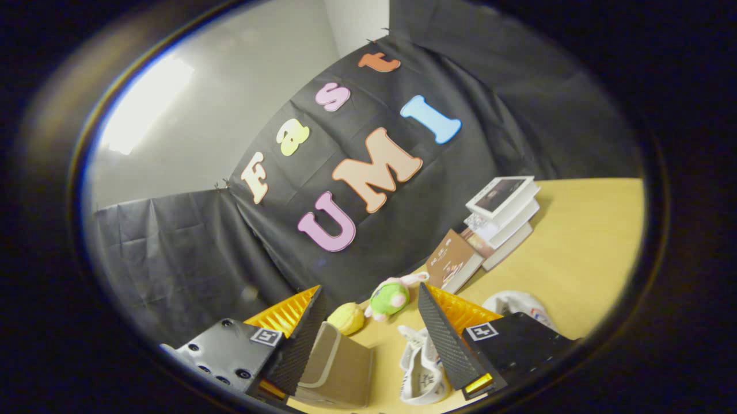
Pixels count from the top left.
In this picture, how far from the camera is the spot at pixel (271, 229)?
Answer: ~114.5 centimeters
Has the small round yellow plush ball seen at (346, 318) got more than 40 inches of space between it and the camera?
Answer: No
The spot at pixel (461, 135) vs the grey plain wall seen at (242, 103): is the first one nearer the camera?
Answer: Yes
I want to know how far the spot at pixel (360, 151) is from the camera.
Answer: ~93.4 centimeters
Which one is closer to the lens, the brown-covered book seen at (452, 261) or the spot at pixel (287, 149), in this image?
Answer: The brown-covered book seen at (452, 261)
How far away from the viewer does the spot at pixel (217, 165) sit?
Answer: ~110.3 centimeters
